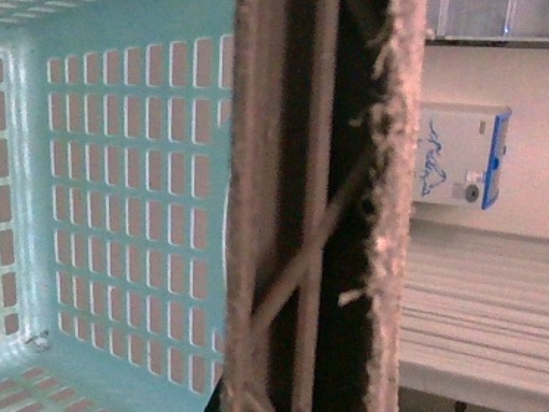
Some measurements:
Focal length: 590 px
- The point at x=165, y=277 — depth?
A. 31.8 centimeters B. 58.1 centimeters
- A.
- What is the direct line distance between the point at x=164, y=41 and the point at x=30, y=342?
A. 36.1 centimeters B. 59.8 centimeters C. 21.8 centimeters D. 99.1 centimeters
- C.
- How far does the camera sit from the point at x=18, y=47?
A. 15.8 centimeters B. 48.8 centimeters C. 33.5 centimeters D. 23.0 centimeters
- C.
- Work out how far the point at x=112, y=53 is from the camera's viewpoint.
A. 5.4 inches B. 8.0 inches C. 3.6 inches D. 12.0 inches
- D.
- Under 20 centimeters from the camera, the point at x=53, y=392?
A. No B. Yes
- A.
